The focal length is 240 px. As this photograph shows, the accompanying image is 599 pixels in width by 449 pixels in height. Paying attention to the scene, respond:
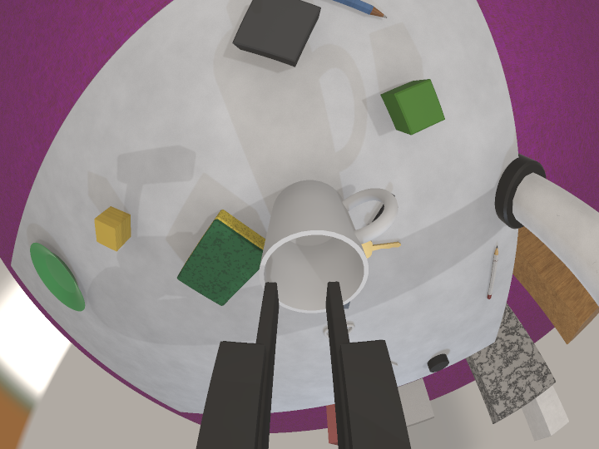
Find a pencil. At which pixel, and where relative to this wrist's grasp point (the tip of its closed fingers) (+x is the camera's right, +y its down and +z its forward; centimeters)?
(492,273), offset (28.1, 3.8, 15.3)

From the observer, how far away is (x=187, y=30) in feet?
0.454

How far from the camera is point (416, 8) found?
0.127 m

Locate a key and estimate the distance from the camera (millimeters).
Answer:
(375,247), 239 millimeters

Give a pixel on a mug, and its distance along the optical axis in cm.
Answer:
(319, 254), 22.1 cm

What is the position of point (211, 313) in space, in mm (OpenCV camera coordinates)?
(-121, 123, 297)

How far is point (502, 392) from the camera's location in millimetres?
1010

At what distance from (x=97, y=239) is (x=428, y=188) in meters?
0.359

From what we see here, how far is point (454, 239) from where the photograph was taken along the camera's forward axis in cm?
24.0

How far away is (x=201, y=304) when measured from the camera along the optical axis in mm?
288

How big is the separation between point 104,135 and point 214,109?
0.131 meters

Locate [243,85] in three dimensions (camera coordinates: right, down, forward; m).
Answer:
(-0.045, -0.113, 0.167)

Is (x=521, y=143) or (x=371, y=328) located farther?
(x=521, y=143)

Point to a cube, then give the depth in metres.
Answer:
(413,106), 0.144 metres

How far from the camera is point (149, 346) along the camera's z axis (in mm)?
361

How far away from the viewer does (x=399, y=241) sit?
0.240 meters

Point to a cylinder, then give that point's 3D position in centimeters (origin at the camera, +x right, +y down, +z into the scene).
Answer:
[438, 362], at (27.6, 27.6, 36.3)

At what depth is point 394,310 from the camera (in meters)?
0.295

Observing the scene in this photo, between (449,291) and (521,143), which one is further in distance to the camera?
(521,143)

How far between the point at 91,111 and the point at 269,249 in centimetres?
24.4

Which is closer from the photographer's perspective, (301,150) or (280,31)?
(280,31)

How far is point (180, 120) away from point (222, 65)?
6.0 centimetres

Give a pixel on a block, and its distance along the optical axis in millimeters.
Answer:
(277,29), 125 millimeters
